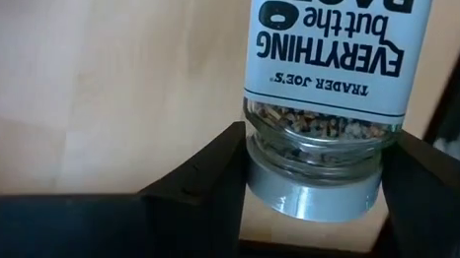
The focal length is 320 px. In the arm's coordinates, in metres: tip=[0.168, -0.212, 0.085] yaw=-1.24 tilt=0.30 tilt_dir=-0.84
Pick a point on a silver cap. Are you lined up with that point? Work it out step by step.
Silver cap: pixel (313, 197)
Spot straight below the gripper: (303, 139)
Error right in the picture ≈ -0.006 m (measured in the arm's xy plane; from this camera angle, the point appears right of the landing spot)
Error up in the picture ≈ -0.006 m
Picture right, in the arm's axes = (cos(yaw), sin(yaw)) = (cos(-1.24), sin(-1.24)) = (0.325, -0.946)
Picture up, in the arm's axes = (-sin(yaw), cos(yaw)) = (0.946, 0.325)
Move = error right × picture right + error up × picture up = -0.006 × (0.325, -0.946) + (-0.006) × (0.946, 0.325) = (-0.008, 0.004) m
Target = tip + move = (0.168, -0.212) + (-0.008, 0.004) = (0.160, -0.208) m
Length of the move = √((-0.008)² + 0.004²) = 0.009 m
Lined up (within 0.02 m)? 0.009 < 0.02, so yes
